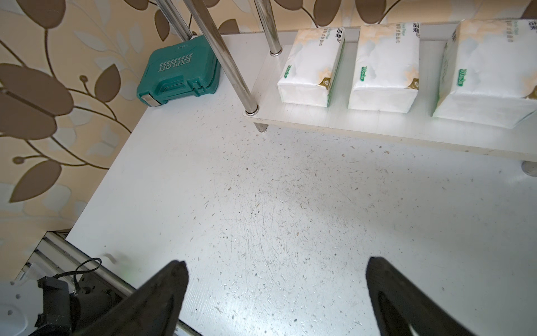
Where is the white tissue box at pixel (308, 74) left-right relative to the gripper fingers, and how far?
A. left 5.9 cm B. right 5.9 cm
B
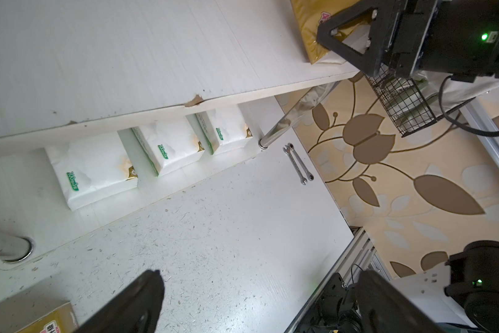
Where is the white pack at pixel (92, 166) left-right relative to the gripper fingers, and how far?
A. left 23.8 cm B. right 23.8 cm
A
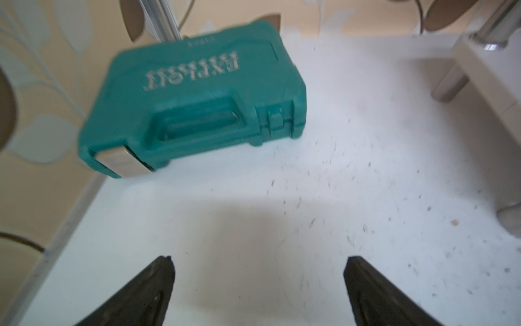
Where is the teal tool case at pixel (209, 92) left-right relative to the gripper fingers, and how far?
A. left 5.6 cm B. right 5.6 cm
A
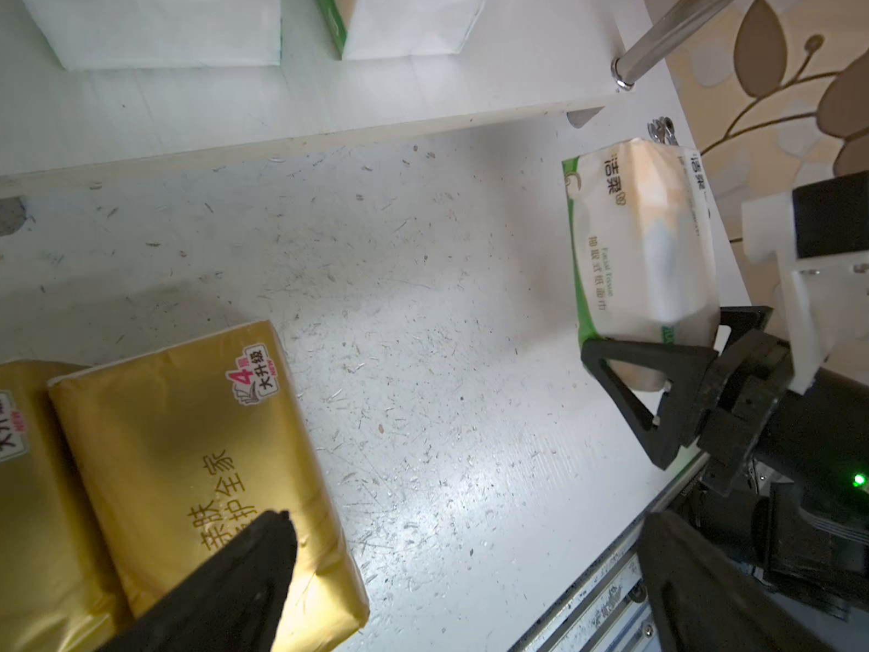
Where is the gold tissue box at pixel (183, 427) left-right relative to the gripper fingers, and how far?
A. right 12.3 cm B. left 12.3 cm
B
